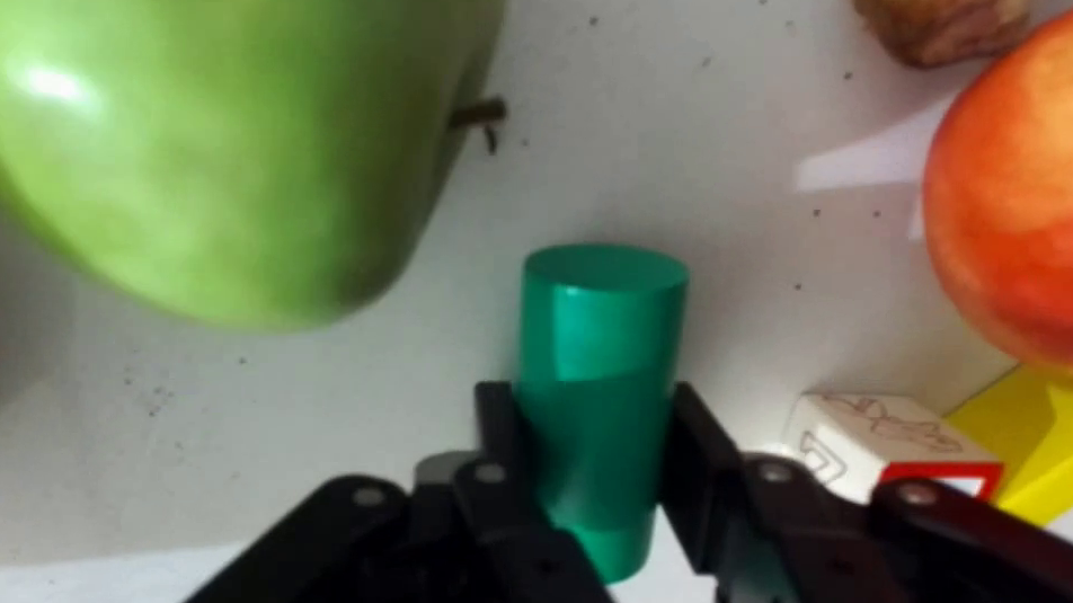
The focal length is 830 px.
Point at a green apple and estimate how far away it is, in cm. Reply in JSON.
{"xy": [206, 116], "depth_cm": 9.8}
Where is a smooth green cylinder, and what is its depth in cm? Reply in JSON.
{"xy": [601, 331], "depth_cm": 14.0}
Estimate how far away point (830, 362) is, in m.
0.190
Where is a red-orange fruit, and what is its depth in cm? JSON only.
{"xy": [1042, 196], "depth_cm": 13.0}
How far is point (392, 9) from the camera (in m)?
0.101
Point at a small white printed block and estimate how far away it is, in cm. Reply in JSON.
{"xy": [884, 444], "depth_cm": 17.6}
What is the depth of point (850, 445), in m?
0.178
